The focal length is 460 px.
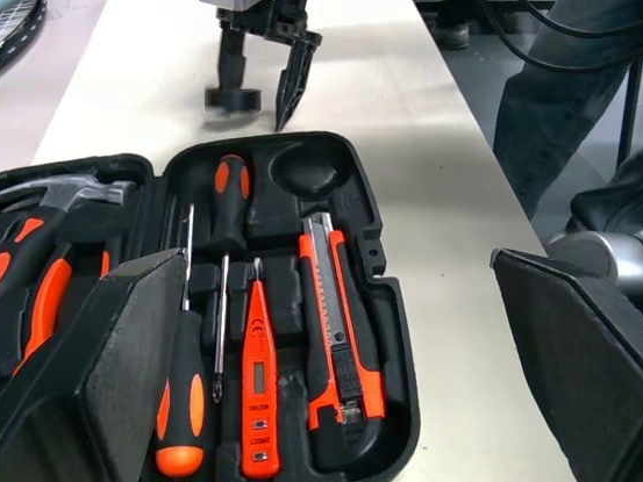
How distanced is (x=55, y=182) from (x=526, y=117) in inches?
28.93

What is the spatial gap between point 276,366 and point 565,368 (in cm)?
17.3

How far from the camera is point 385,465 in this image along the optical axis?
7.85 inches

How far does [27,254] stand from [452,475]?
267 mm

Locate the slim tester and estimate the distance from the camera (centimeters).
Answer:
(258, 387), 21.9 centimeters

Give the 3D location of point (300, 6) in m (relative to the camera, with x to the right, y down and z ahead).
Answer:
(-0.015, -0.168, 0.329)

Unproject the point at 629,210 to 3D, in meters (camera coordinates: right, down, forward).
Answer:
(0.624, -0.061, 0.949)

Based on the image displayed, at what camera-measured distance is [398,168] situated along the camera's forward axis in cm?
34.8

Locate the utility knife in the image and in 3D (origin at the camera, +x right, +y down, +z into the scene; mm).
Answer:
(334, 351), at (6, 56, 231)

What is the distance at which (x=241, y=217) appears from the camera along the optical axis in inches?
11.47

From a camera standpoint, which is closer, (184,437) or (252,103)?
(184,437)

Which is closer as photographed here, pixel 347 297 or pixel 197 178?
pixel 347 297

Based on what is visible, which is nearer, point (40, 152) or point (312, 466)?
point (312, 466)

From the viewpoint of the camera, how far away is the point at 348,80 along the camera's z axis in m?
0.43

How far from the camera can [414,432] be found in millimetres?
203

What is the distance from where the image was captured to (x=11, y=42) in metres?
0.49

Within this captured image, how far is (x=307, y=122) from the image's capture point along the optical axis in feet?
1.28

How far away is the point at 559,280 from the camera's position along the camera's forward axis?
0.264ft

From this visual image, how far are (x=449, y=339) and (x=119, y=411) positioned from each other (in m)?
0.21
